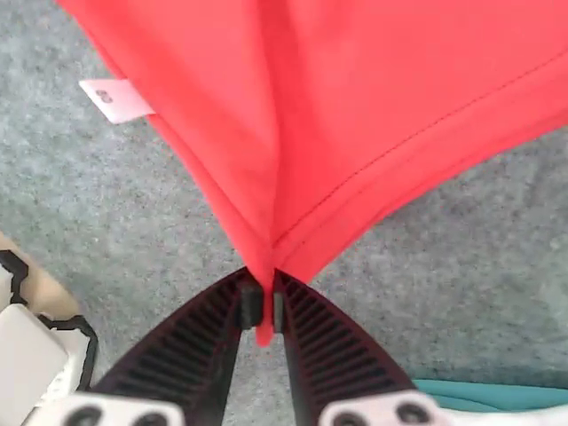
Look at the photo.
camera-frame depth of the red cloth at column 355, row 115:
149 millimeters
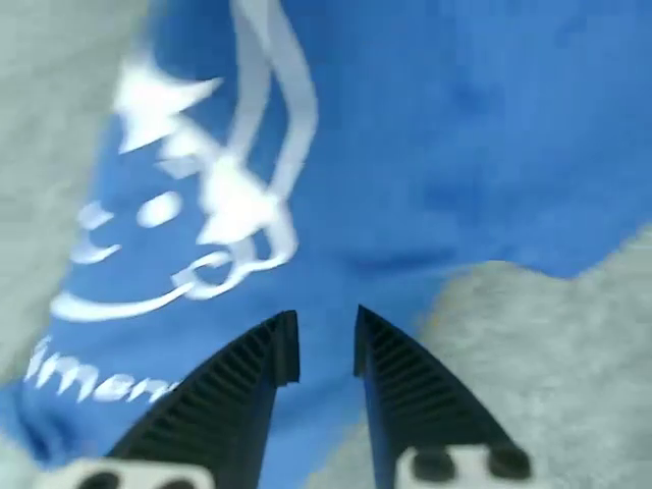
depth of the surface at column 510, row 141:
173 millimeters
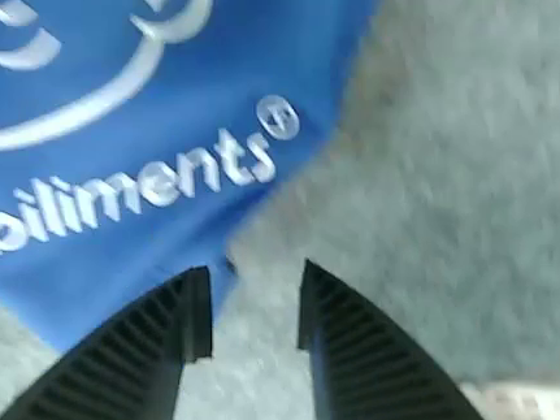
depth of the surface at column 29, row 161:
214 millimeters
